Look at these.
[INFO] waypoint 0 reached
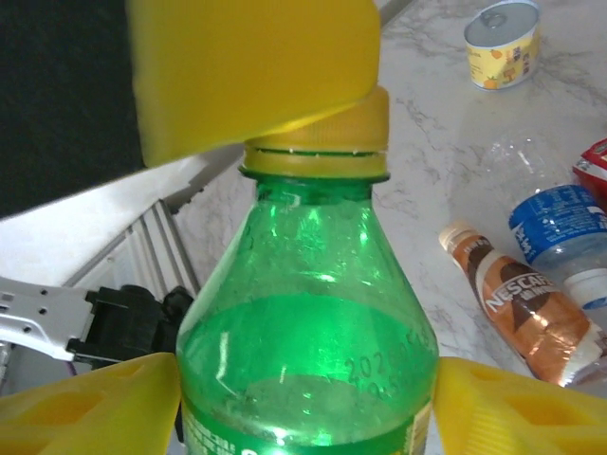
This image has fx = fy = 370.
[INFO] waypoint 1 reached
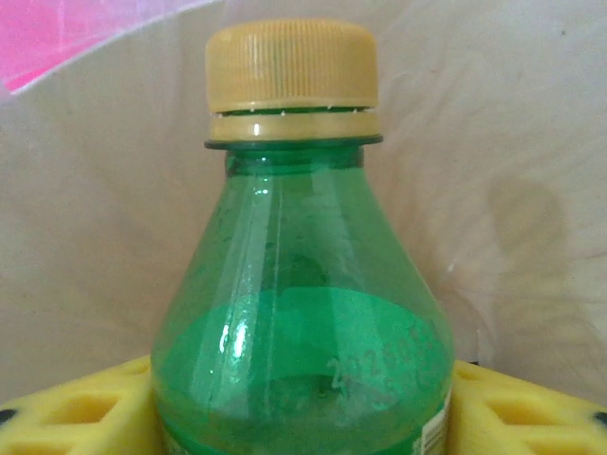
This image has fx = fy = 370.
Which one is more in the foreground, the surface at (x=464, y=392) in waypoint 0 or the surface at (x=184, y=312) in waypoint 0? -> surface at (x=464, y=392) in waypoint 0
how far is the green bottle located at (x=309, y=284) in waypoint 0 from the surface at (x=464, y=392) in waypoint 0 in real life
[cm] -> 4
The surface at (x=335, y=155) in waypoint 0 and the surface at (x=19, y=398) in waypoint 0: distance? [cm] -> 7
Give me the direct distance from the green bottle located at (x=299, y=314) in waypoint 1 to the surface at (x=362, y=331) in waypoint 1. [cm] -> 1
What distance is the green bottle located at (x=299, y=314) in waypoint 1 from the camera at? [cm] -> 6
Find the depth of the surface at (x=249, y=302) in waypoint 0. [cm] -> 8
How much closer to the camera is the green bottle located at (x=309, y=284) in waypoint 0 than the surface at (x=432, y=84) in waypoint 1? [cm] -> 4
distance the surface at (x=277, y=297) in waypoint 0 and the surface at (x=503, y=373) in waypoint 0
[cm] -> 5
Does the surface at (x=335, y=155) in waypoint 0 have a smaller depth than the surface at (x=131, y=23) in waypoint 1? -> yep
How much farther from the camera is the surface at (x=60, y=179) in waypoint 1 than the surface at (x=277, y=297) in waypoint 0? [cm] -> 4
